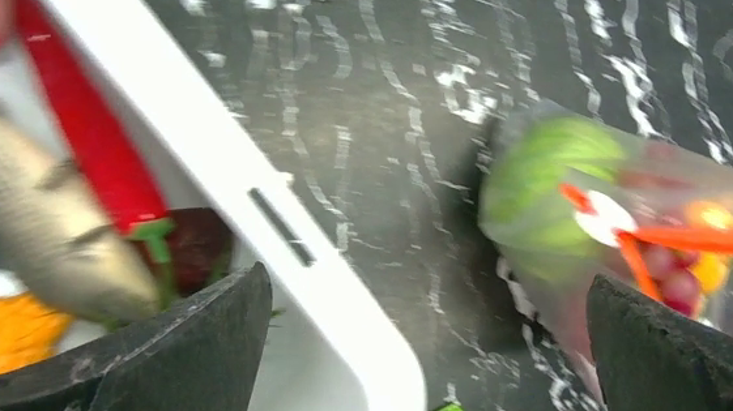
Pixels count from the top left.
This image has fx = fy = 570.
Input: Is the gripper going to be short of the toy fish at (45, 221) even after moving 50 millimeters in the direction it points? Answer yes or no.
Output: Yes.
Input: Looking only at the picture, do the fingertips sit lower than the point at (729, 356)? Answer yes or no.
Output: No.
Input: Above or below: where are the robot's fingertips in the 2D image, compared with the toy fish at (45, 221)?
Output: Below.
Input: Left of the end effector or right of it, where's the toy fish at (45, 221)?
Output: Left.
